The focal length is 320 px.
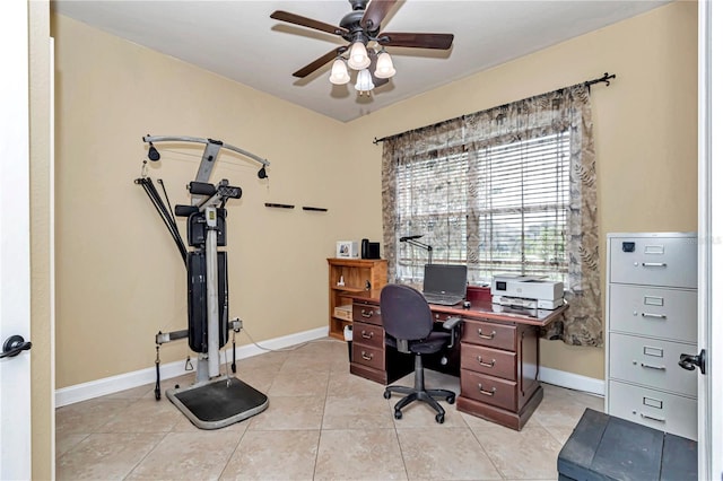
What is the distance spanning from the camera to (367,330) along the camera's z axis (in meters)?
2.96

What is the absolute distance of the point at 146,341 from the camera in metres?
2.83

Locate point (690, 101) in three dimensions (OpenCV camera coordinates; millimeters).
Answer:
(2264, -959, 2193)

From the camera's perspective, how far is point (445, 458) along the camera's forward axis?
6.04 feet

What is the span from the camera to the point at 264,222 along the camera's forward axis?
3.68m

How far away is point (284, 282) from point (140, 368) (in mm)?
1579

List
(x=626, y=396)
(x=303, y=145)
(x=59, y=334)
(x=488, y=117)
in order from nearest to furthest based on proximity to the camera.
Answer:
(x=626, y=396) < (x=59, y=334) < (x=488, y=117) < (x=303, y=145)

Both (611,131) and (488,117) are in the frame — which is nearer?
(611,131)

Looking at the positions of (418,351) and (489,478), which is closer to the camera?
(489,478)

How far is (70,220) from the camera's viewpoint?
2471 millimetres

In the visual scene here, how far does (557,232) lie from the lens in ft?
8.89

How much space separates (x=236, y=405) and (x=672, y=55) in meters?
4.05

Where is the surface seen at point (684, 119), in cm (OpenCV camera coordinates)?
(225, -85, 222)

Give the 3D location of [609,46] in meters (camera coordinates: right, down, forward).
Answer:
(1.97, -1.54, 2.53)

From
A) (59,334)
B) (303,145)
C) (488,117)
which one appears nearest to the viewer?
(59,334)

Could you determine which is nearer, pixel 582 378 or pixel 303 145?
pixel 582 378

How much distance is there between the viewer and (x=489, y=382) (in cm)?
224

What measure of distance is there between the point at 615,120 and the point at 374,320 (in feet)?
8.35

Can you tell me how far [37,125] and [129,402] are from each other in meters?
2.29

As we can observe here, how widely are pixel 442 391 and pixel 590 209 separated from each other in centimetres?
185

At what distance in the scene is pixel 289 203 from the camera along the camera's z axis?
3.93m

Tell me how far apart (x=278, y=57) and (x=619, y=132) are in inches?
116

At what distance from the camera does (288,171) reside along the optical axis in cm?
393
